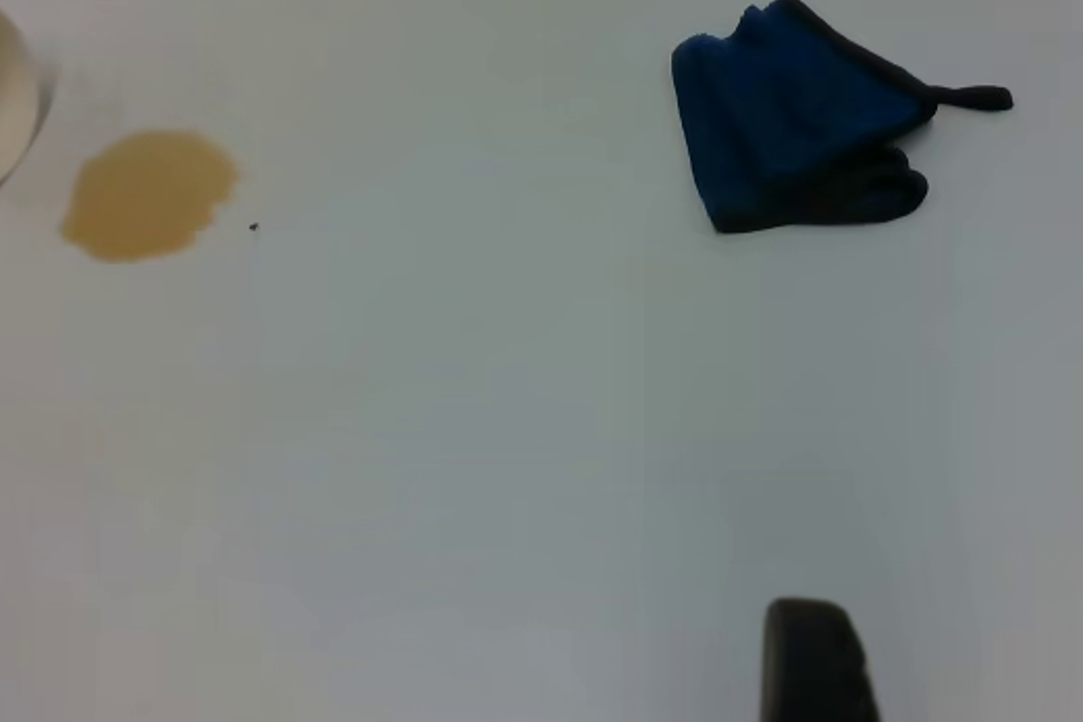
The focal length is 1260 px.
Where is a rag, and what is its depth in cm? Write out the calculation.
Location: (793, 144)
Endpoints: (681, 119), (1011, 97)
Apparent size = √((1011 - 681)² + (119 - 97)²) = 331 px
Real size ≈ 16.1 cm
Depth = focal length × real size / apparent size = 1260 × 16.1 / 331 = 61.3 cm
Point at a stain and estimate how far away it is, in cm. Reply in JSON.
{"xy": [148, 196], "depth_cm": 61.1}
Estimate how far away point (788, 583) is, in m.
0.49
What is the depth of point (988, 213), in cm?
58.5
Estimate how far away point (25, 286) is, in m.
0.58
